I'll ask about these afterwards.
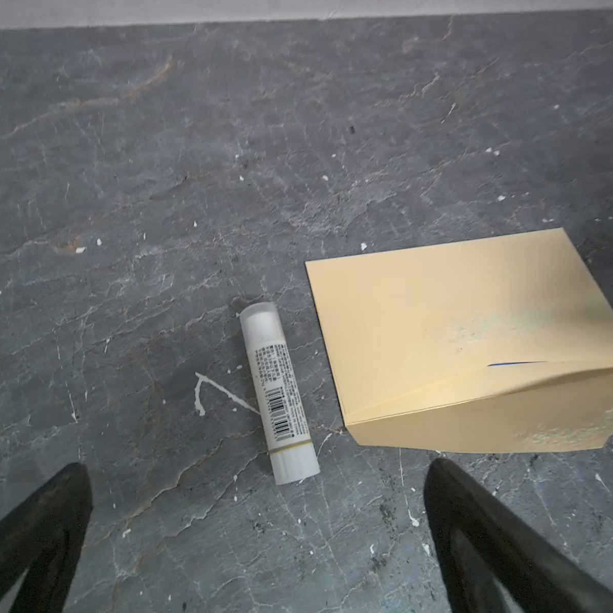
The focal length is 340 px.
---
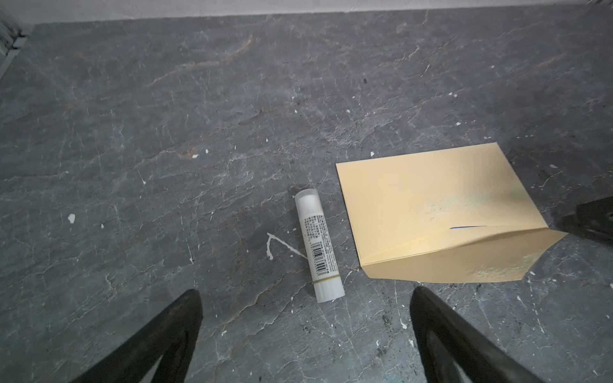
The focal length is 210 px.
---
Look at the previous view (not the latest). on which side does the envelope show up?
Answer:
right
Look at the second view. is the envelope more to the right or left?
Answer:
right
